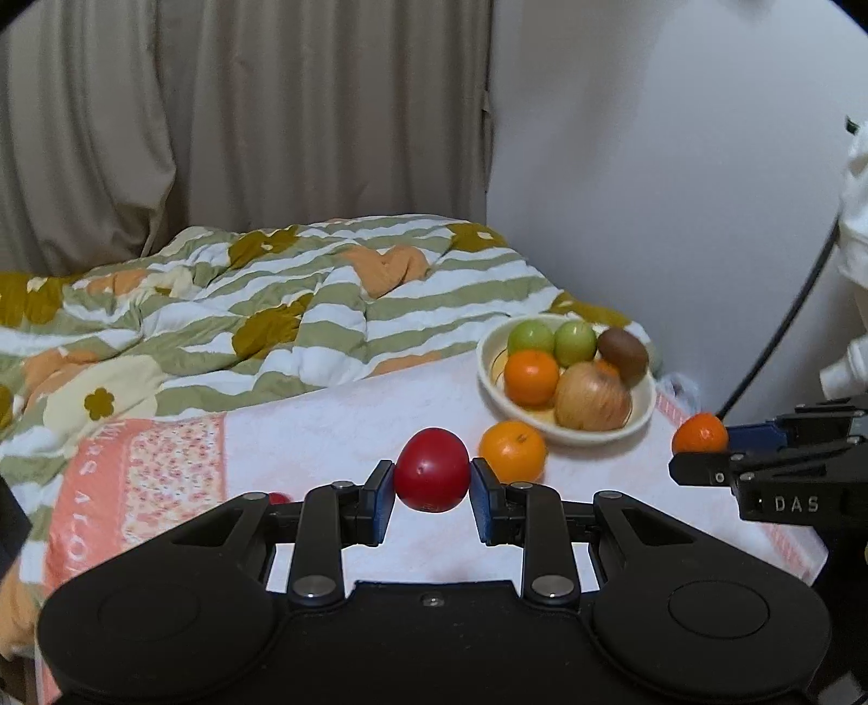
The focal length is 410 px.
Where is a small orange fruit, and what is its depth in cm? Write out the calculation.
Pixel: (514, 449)
Opposite edges: (494, 425), (537, 478)
Span in pixels = sqrt((537 - 494)^2 + (478 - 425)^2) = 68 px
Physical span: about 5.7 cm
Distance from the camera = focal length * physical span / span in pixels = 410 * 5.7 / 68 = 34.4 cm
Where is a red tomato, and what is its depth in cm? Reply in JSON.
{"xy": [432, 468], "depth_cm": 14.5}
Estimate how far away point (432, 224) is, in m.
1.271
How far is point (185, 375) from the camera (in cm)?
66.8
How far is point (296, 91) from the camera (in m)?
1.039
